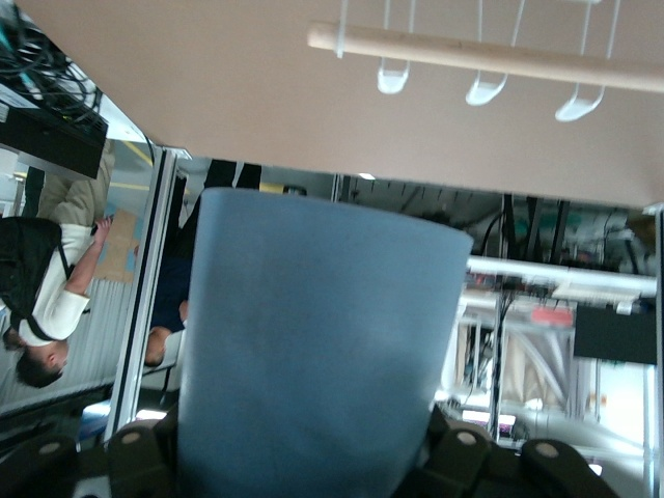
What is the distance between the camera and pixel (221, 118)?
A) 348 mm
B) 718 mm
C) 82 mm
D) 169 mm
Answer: B) 718 mm
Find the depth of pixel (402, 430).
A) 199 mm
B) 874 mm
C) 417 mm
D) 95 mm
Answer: D) 95 mm
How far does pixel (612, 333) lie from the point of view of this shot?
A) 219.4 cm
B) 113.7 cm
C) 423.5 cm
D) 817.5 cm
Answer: A) 219.4 cm
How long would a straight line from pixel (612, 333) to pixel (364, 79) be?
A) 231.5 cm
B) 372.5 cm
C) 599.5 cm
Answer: A) 231.5 cm
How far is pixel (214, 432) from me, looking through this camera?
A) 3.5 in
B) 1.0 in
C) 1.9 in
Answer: A) 3.5 in
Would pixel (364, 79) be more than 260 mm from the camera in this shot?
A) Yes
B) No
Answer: A) Yes
